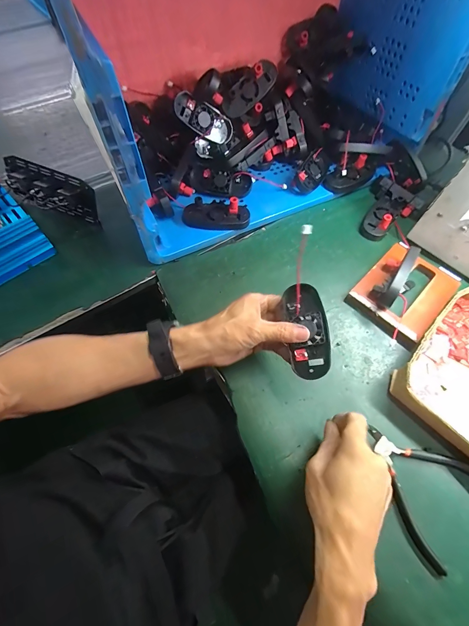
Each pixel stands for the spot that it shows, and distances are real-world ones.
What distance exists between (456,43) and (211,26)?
397 mm

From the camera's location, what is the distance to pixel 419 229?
49.2cm

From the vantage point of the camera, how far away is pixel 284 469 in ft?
1.175

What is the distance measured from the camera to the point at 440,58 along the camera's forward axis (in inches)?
18.46

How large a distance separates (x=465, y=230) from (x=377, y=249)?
4.87 inches

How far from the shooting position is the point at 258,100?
0.557 meters

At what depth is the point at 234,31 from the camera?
0.520 meters

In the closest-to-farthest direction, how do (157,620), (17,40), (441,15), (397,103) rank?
(157,620)
(441,15)
(397,103)
(17,40)

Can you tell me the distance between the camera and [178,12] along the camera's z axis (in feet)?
1.571

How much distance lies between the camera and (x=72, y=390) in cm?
34.5

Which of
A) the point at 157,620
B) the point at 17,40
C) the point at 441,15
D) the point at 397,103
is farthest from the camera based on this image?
the point at 17,40

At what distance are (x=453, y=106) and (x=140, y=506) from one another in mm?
887

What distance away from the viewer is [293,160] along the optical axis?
1.938 feet

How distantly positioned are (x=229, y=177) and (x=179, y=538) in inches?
22.96

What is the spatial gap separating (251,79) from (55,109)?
55.5 centimetres

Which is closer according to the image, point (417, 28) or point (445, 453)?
point (445, 453)

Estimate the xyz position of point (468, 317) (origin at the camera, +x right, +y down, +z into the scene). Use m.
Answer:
(0.358, 0.007, 0.445)

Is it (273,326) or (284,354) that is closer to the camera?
(273,326)

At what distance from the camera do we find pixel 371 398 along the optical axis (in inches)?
15.89

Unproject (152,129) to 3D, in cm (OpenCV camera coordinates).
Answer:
(-15.5, -34.8, 55.0)

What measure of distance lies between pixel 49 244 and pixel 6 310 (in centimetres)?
12.8

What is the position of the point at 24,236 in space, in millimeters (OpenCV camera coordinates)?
(-341, -124, 473)

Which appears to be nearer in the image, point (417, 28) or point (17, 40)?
point (417, 28)
